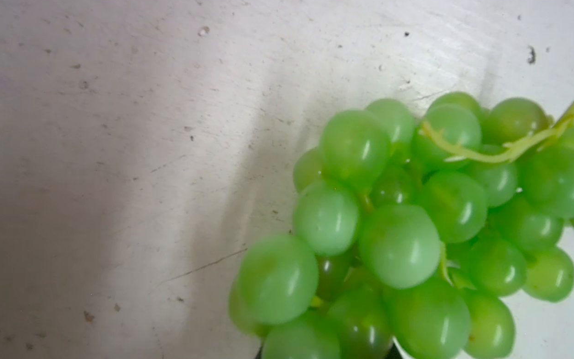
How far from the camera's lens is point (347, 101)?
0.115 m

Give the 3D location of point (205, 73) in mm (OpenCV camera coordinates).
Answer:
(-28, -35, 113)

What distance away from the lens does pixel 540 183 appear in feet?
0.257

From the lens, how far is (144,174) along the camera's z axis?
113mm

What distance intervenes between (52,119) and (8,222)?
0.113 ft

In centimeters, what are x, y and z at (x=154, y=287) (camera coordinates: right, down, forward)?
(-4.6, 3.5, 11.5)

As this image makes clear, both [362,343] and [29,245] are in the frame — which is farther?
[29,245]

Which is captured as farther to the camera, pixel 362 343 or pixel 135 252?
pixel 135 252

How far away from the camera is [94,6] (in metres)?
0.111

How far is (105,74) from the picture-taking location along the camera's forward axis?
11.2 centimetres

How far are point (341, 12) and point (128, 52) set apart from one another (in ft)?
0.250

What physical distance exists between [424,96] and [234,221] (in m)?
0.086

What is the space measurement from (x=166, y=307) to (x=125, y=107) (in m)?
0.066

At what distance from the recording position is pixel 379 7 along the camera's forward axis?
114mm

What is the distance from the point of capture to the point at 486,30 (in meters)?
0.116

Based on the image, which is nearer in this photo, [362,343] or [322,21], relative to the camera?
[362,343]

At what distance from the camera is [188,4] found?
0.112 metres

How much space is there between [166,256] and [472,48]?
0.139m

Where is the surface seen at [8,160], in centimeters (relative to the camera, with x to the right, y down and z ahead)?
(-9.0, -0.6, 11.2)

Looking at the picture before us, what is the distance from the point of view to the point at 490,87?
0.384 feet

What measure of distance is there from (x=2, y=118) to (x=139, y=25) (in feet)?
0.170
